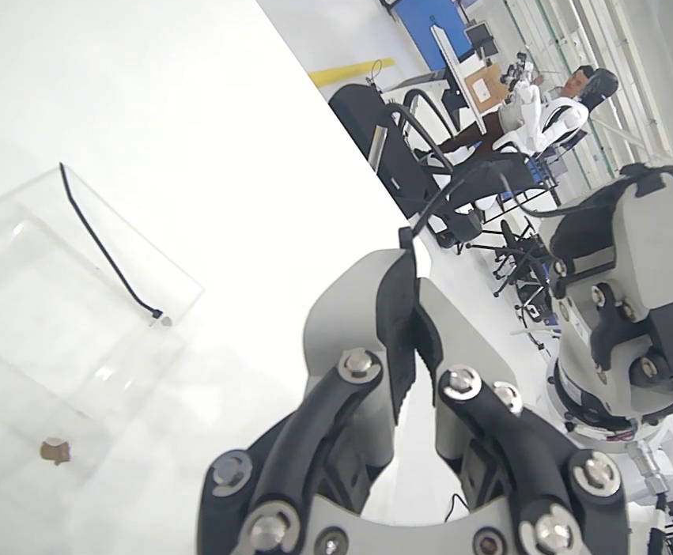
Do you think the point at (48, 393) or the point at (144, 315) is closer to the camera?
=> The point at (48, 393).
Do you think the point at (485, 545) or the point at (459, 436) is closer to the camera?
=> The point at (485, 545).
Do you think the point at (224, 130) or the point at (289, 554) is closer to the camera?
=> The point at (289, 554).
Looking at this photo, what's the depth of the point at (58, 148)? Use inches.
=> 10.1 in.
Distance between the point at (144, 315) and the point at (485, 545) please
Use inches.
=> 9.5 in.
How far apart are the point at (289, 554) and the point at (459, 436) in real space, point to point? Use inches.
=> 1.7 in.
